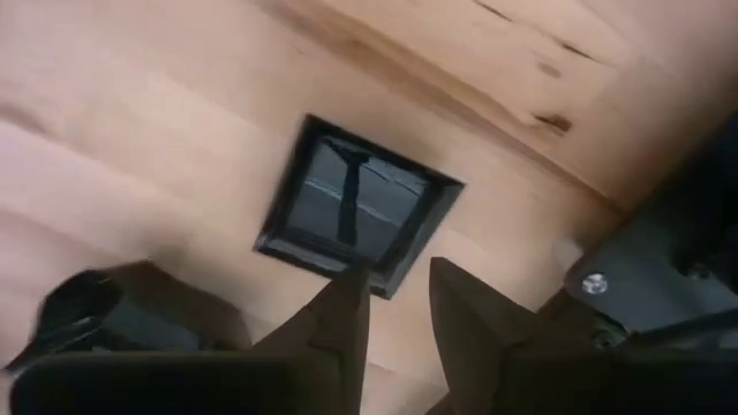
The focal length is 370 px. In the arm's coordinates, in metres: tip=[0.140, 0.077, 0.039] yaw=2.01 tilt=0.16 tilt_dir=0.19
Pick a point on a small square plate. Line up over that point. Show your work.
Small square plate: pixel (359, 208)
Where the gripper would land: (398, 191)
Offset right in the image ≈ -0.015 m
Offset up in the image ≈ -0.007 m
Image right, in the arm's axes = (cos(yaw), sin(yaw)) = (cos(2.01), sin(2.01)) = (-0.425, 0.905)
Image up, in the arm's axes = (-sin(yaw), cos(yaw)) = (-0.905, -0.425)
Move = offset right × image right + offset up × image up = -0.015 × (-0.425, 0.905) + (-0.007) × (-0.905, -0.425) = (0.013, -0.011) m
Goal = tip + move = (0.140, 0.077) + (0.013, -0.011) = (0.153, 0.066) m
Distance to move = √(0.013² + (-0.011)²) = 0.017 m
Lined up before moving (within 0.02 m)? 0.017 < 0.02, so yes
